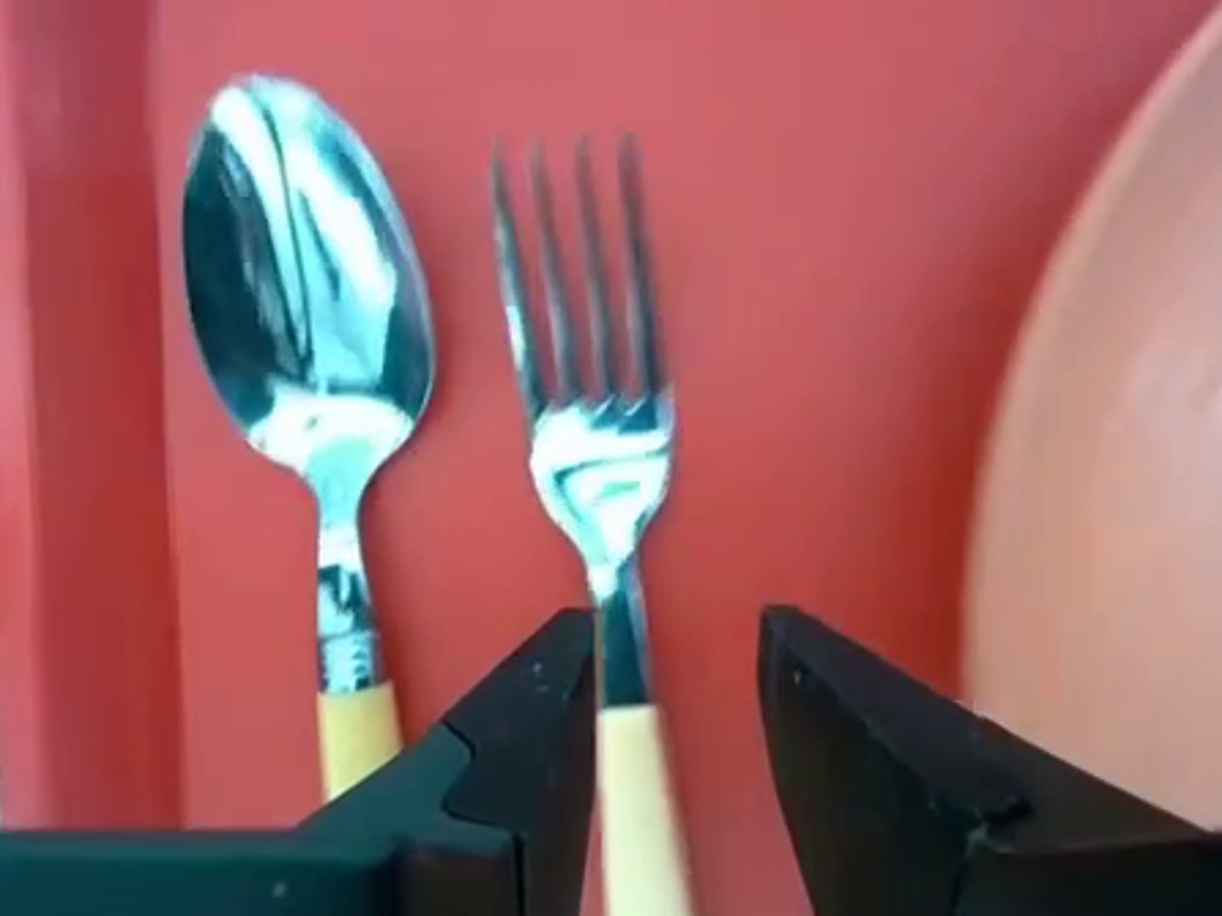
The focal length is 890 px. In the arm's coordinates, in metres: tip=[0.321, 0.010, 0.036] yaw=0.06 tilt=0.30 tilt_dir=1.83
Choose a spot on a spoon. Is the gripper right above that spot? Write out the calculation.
Spoon: at (313, 302)
Where the gripper would land: (661, 584)
Gap right in the image: about -0.062 m
Gap up in the image: about 0.052 m
Image right, in the arm's axes = (cos(yaw), sin(yaw)) = (cos(0.06), sin(0.06)) = (0.998, 0.060)
Image up, in the arm's axes = (-sin(yaw), cos(yaw)) = (-0.060, 0.998)
Move = gap right * image right + gap up * image up = -0.062 * (0.998, 0.060) + 0.052 * (-0.060, 0.998) = (-0.065, 0.048) m
Goal = tip + move = (0.321, 0.010) + (-0.065, 0.048) = (0.256, 0.058) m
Distance to move = sqrt((-0.065)^2 + 0.048^2) = 0.081 m
Lined up (within 0.02 m)? 0.081 >= 0.02, so no
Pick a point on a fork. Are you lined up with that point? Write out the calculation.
Fork: at (602, 493)
Where the gripper would land: (661, 584)
Gap right in the image: about -0.010 m
Gap up in the image: about 0.017 m
Image right, in the arm's axes = (cos(yaw), sin(yaw)) = (cos(0.06), sin(0.06)) = (0.998, 0.060)
Image up, in the arm's axes = (-sin(yaw), cos(yaw)) = (-0.060, 0.998)
Move = gap right * image right + gap up * image up = -0.010 * (0.998, 0.060) + 0.017 * (-0.060, 0.998) = (-0.011, 0.016) m
Goal = tip + move = (0.321, 0.010) + (-0.011, 0.016) = (0.310, 0.026) m
Distance to move = sqrt((-0.011)^2 + 0.016^2) = 0.019 m
Lined up (within 0.02 m)? 0.019 < 0.02, so yes
